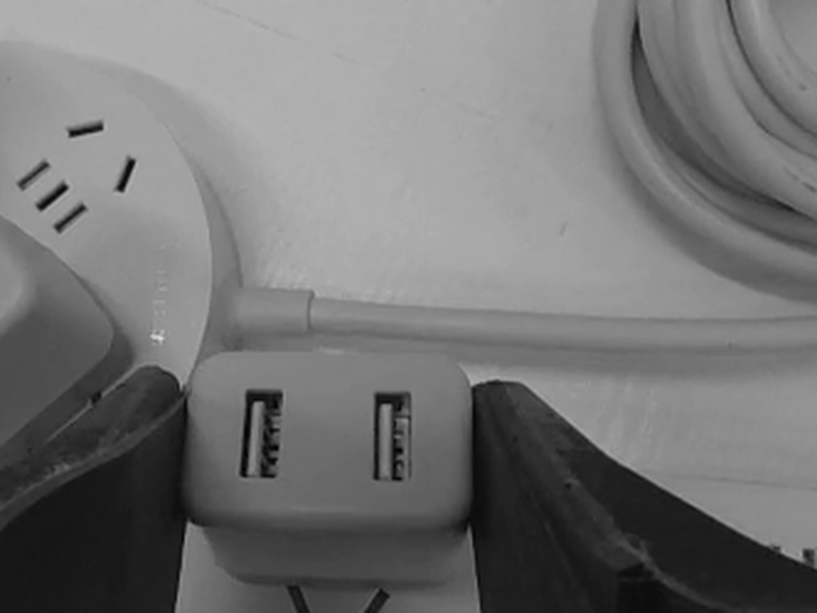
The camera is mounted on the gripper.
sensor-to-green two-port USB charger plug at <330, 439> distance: 12.9 cm
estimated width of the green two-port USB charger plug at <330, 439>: 3.8 cm
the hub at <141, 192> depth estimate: 19.5 cm
